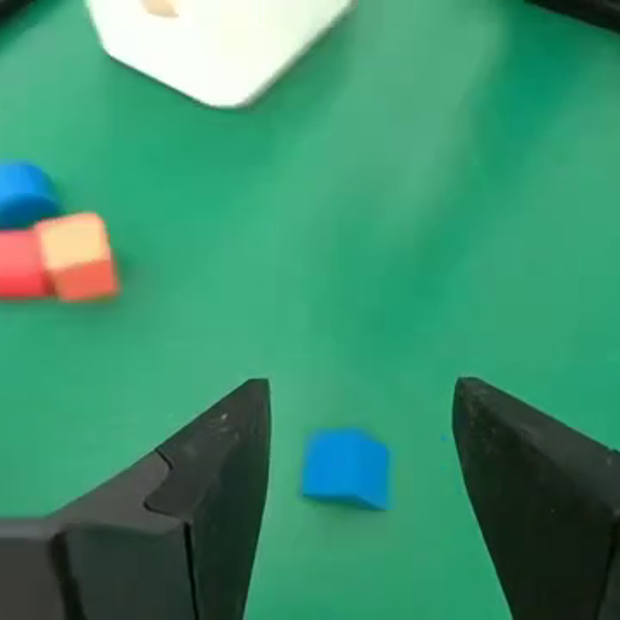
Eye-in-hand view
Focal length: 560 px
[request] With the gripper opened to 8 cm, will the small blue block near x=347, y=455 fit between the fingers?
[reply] Yes
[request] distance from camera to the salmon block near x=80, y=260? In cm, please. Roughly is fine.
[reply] Looks like 27 cm.
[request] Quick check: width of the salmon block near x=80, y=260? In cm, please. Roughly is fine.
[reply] 3 cm, roughly.
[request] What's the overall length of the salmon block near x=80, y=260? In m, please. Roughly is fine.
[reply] About 0.04 m, I think.
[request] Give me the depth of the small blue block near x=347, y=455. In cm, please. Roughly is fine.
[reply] Roughly 24 cm from the viewpoint.
